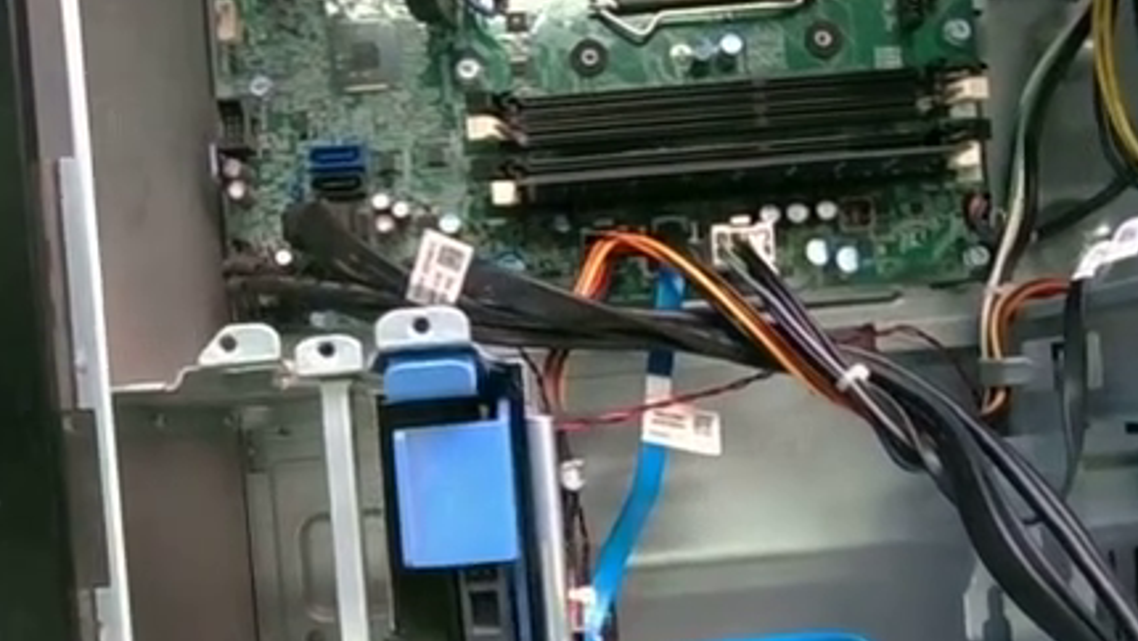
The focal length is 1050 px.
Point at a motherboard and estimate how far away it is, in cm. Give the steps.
Position in the image: (533, 14)
Opposite edges: (210, 33), (975, 33)
Size in pixels = 975 - 210 = 765 px
Physical size ≈ 24.2 cm
Distance from the camera = focal length × physical size / size in pixels = 1050 × 24.2 / 765 = 33.2 cm
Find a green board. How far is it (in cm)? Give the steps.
Position in the image: (321, 46)
Opposite edges: (213, 33), (975, 33)
Size in pixels = 975 - 213 = 762 px
Physical size ≈ 24.1 cm
Distance from the camera = focal length × physical size / size in pixels = 1050 × 24.1 / 762 = 33.2 cm
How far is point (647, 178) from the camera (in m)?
0.31
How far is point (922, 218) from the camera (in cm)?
33.5
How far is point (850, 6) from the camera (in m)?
0.33
